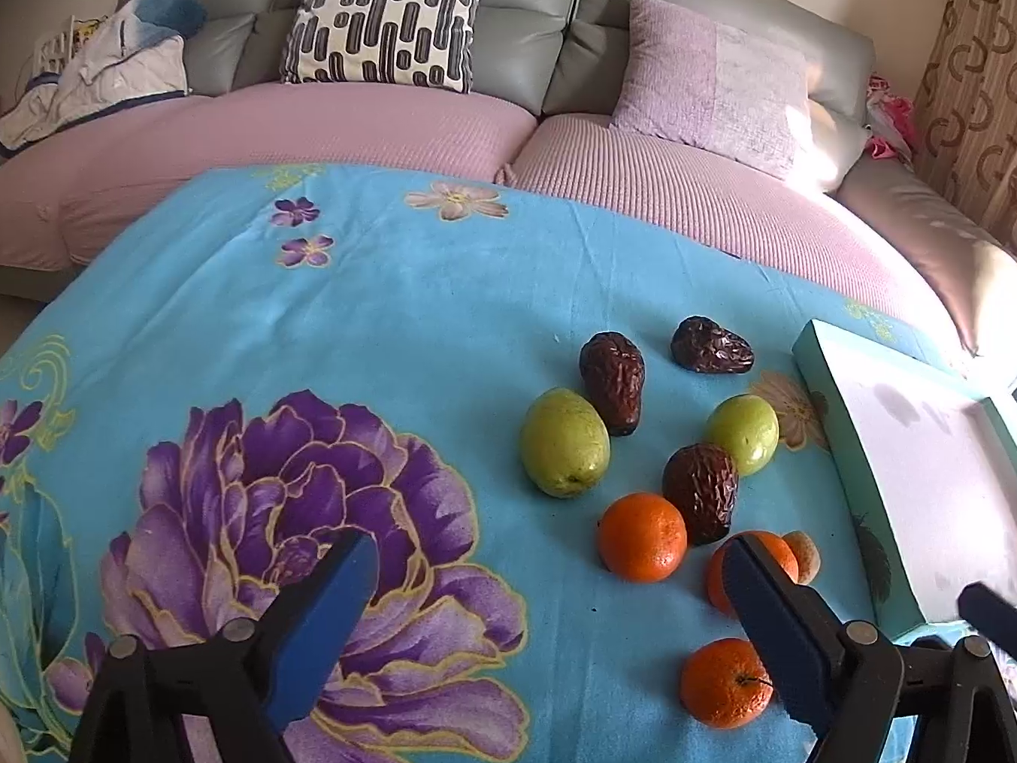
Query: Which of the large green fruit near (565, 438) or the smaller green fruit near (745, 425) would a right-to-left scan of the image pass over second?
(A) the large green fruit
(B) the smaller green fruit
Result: (A) the large green fruit
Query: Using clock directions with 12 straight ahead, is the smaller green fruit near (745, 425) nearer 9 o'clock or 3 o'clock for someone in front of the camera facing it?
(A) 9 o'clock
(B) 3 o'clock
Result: (A) 9 o'clock
